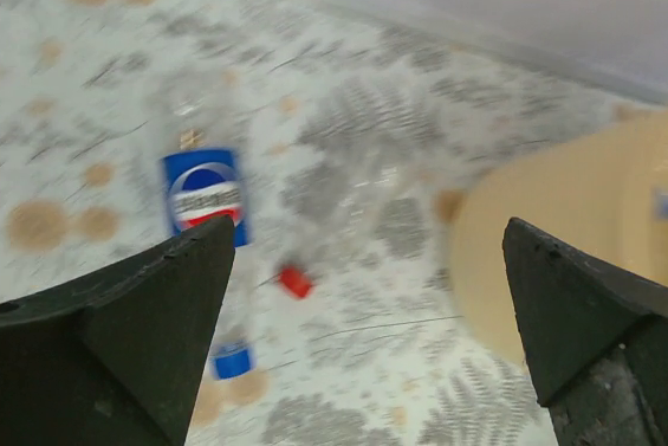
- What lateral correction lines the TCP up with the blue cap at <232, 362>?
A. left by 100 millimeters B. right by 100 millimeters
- A
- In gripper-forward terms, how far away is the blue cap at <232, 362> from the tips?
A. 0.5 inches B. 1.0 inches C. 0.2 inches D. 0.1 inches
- B
